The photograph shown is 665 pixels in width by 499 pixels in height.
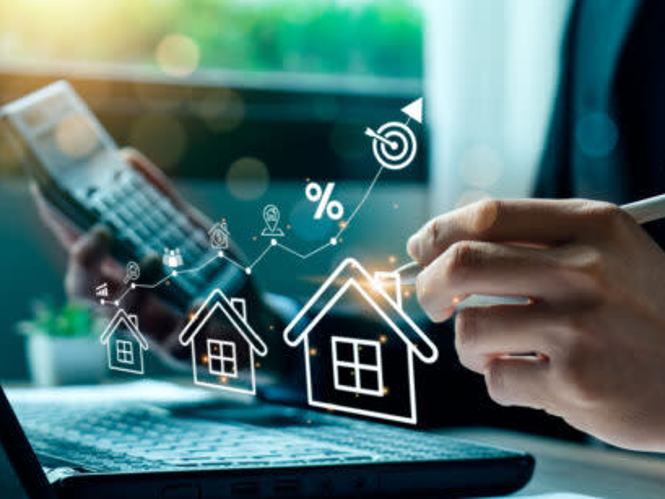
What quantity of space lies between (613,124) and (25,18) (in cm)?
94

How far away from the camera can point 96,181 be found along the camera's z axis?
0.87 m

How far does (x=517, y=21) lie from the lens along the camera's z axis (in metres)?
1.87

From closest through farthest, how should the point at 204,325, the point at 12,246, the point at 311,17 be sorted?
the point at 204,325, the point at 12,246, the point at 311,17

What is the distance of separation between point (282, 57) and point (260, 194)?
121cm

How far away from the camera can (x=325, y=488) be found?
0.53 metres

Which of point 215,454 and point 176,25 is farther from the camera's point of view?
point 176,25

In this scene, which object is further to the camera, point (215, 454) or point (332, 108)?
point (332, 108)

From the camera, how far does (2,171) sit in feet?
5.09

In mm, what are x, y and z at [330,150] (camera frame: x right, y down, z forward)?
(-2, -155, 1630)

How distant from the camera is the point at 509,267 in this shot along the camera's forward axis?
505mm

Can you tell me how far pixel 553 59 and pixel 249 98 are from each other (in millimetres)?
569

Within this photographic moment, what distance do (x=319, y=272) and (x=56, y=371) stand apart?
0.61 m

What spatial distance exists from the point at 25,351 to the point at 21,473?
1.11 m

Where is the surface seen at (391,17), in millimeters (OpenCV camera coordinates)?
(106, -419, 1874)

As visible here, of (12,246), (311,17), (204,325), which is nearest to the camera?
(204,325)

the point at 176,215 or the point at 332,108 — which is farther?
the point at 332,108

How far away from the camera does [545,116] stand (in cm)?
188

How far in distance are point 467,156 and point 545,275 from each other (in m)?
1.29

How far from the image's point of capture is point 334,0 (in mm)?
1838

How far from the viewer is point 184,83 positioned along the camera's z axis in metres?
1.68

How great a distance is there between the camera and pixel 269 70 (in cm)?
181

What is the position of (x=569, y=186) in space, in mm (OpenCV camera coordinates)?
(314, -84, 1380)
